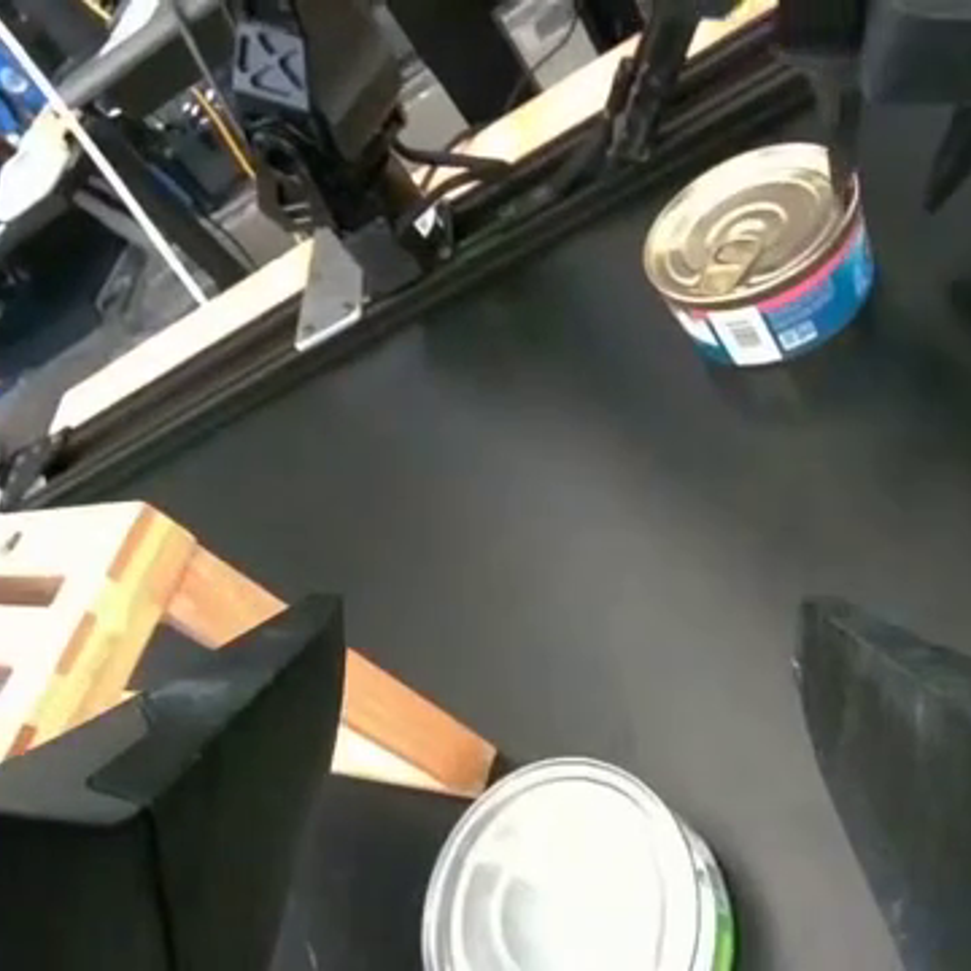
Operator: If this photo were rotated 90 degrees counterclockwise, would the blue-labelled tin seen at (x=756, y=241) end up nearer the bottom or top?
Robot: top
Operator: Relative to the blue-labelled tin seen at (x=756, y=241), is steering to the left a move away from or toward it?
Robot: away from
